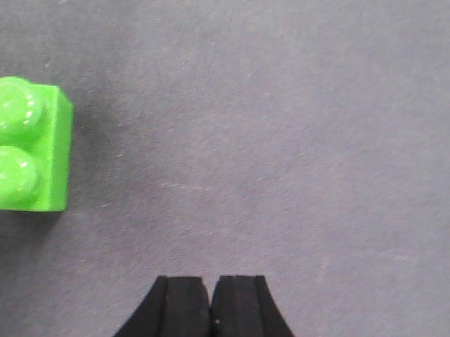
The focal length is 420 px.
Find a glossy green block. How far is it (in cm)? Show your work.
Position in the image: (21, 171)
Edges: (18, 209), (27, 80)
Apparent size = sqrt((27 - 18)**2 + (209 - 80)**2) = 129 px
True size ~ 6.0 cm
Distance = focal length * true size / apparent size = 420 * 6.0 / 129 = 19.5 cm
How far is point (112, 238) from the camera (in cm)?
24.6
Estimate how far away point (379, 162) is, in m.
0.274
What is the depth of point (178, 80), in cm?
25.7
